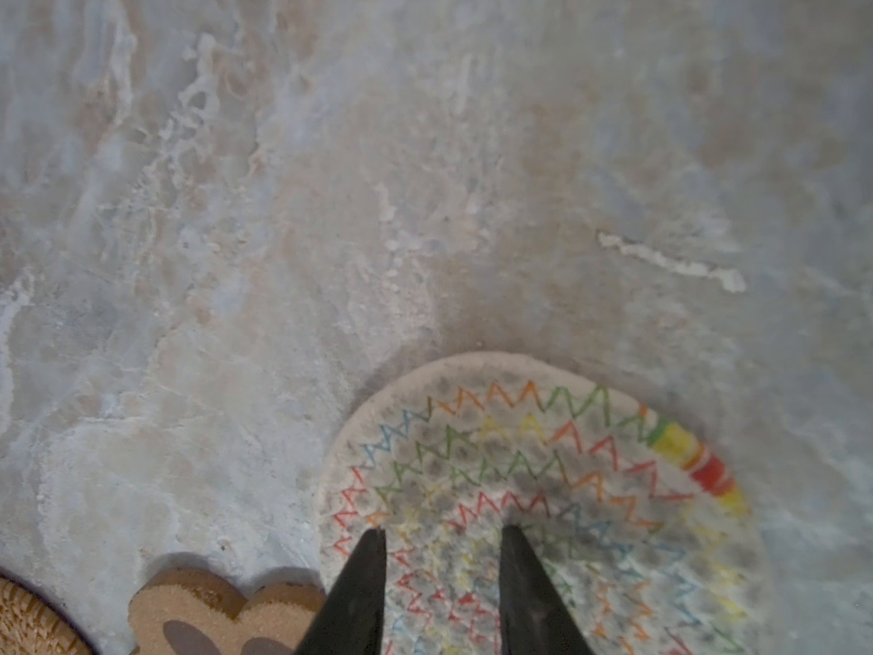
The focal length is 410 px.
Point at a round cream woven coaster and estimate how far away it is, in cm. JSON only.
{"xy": [534, 464], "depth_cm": 9.1}
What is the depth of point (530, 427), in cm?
8.9
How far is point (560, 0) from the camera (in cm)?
7.2
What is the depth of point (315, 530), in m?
0.122
